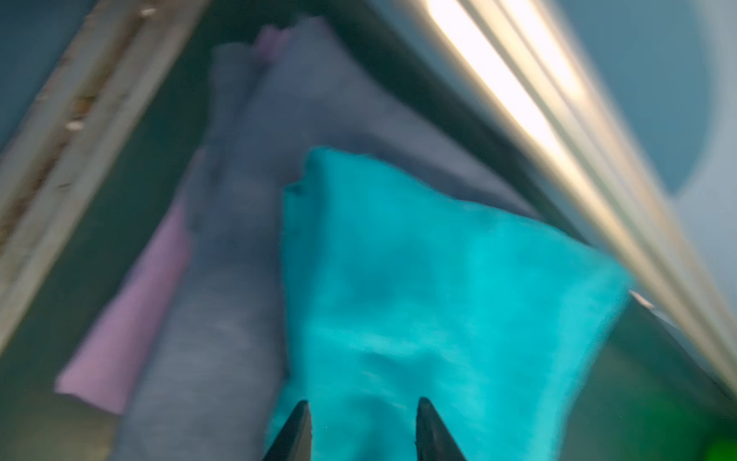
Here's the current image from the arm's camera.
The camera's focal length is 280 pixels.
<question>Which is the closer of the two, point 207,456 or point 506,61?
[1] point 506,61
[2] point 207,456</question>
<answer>2</answer>
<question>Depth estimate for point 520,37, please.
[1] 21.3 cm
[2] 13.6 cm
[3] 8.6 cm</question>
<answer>2</answer>
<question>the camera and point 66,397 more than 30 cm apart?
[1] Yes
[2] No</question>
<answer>2</answer>
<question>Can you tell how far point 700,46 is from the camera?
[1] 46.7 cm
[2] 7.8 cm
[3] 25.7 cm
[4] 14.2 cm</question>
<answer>4</answer>
